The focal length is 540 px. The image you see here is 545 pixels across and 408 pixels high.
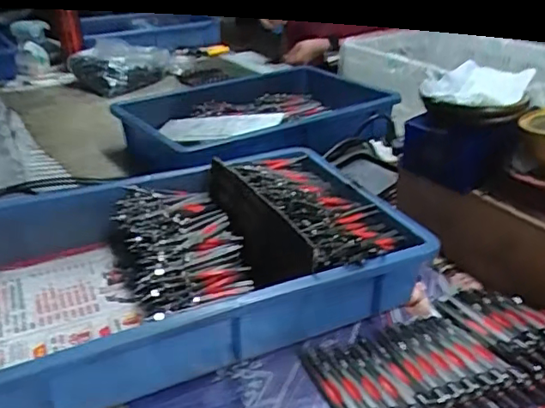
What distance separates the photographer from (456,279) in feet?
1.998

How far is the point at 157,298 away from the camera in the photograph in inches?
20.99

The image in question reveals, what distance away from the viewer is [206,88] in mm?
1160

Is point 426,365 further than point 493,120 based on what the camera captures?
No

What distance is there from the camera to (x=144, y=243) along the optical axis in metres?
0.590

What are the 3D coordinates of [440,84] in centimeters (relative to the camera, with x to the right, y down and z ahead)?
(19.7, -14.0, 62.8)

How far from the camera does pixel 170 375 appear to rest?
462mm

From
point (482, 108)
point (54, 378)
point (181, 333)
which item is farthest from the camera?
point (482, 108)

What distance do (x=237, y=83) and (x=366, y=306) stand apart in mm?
772

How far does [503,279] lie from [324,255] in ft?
0.718

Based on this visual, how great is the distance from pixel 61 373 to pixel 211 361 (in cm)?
12.8

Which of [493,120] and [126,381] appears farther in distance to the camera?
[493,120]

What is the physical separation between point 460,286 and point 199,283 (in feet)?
0.940

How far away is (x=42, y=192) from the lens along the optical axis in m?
0.766

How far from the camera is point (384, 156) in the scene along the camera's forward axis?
2.947ft

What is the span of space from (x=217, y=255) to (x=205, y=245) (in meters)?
0.017

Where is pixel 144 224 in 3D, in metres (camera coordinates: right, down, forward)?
(-0.140, 0.022, 0.602)

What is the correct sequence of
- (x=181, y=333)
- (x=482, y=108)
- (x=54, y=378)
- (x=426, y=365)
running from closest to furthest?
(x=54, y=378), (x=181, y=333), (x=426, y=365), (x=482, y=108)

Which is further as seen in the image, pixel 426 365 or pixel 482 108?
pixel 482 108

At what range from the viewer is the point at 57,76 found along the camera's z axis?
1.541 meters

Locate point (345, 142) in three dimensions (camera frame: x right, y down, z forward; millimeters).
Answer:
(123, -103, 907)

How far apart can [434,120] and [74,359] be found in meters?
0.440

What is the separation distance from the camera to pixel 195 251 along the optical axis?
1.892 ft
